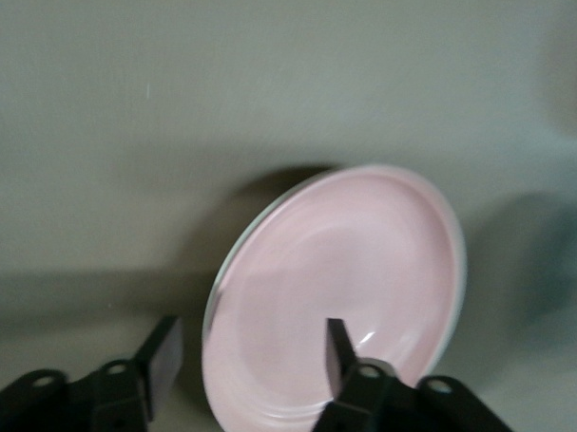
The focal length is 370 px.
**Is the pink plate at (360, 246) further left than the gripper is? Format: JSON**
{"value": false}

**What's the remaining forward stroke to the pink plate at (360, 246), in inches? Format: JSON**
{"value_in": 3.0}

